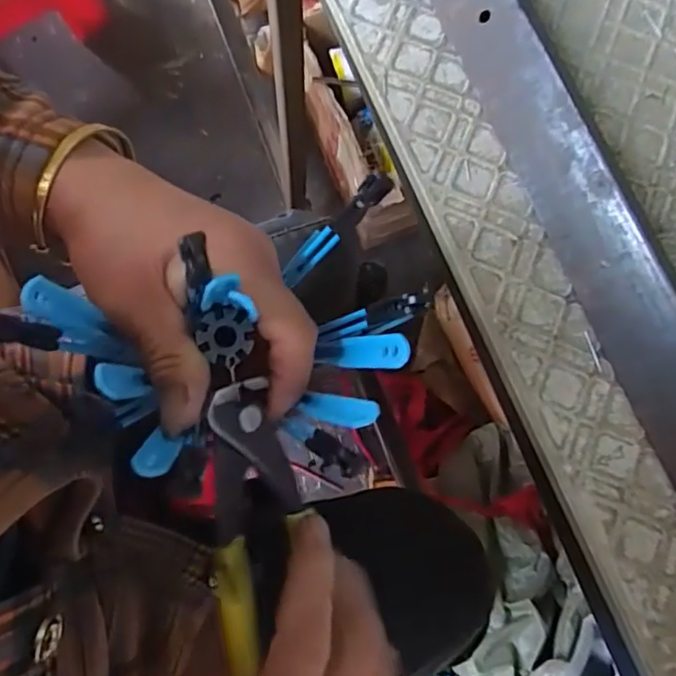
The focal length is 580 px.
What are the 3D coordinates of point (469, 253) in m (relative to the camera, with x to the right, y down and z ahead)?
(0.062, -0.040, 0.276)

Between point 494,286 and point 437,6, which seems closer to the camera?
point 494,286

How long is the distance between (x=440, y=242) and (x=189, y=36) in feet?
3.47

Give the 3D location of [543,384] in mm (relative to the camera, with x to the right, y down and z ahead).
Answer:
(92, 21, 265)

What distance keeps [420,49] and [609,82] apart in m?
0.10

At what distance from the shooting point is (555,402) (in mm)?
263

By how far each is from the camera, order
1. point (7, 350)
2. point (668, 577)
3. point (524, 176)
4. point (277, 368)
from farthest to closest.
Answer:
point (7, 350) > point (524, 176) > point (668, 577) > point (277, 368)

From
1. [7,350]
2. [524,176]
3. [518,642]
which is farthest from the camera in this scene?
[518,642]

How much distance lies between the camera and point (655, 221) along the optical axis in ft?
0.93

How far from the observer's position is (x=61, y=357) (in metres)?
0.40

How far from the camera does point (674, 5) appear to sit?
30.9 centimetres

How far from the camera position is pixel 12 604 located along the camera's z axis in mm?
165

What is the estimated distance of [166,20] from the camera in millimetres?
1160

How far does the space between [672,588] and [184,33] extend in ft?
3.96

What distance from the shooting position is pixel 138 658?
1.075 ft

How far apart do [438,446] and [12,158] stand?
0.83 m

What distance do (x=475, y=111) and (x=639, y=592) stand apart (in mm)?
232

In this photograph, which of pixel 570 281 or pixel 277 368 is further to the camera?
pixel 570 281

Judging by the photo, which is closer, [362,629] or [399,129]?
[362,629]

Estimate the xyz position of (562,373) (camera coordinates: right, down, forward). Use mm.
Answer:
(101, 16, 266)

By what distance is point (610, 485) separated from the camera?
0.843ft

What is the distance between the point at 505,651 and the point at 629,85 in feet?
2.46

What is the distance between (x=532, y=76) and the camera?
10.83 inches
